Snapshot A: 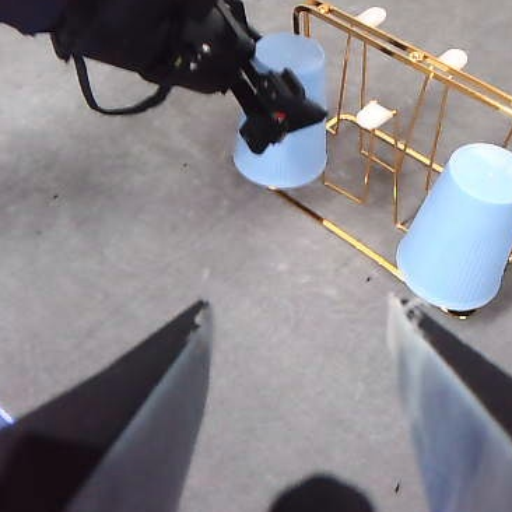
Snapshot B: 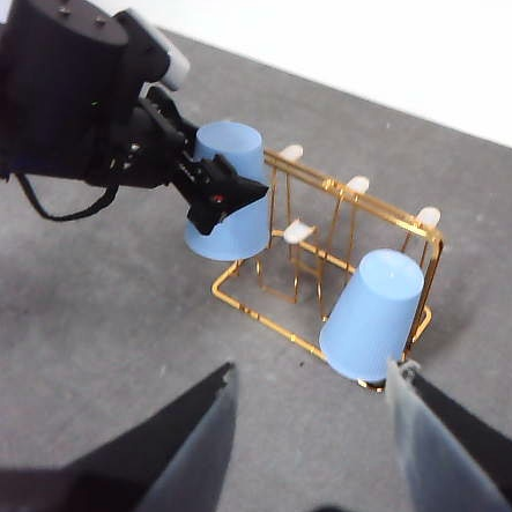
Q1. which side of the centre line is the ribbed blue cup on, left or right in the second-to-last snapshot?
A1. right

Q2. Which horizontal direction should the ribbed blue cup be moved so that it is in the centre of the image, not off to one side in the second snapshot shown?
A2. left

